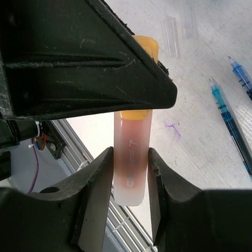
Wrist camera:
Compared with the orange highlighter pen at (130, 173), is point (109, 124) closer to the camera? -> No.
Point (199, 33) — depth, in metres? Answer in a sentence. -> In camera coordinates, point (199, 33) has a depth of 0.213 metres.
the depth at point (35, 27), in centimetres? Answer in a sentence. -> The camera is separated from point (35, 27) by 8.7 centimetres.
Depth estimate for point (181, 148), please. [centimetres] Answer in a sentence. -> In camera coordinates, point (181, 148) has a depth of 26.8 centimetres.
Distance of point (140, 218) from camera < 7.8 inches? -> No.
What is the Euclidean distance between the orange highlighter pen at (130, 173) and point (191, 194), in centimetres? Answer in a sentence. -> A string stretched from the orange highlighter pen at (130, 173) to point (191, 194) would measure 7.3 centimetres.
